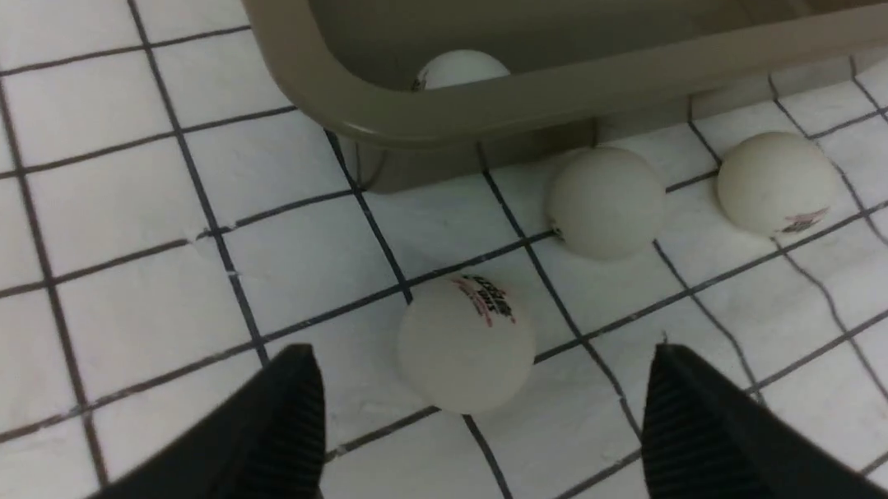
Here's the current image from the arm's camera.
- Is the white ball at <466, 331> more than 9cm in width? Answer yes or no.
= no
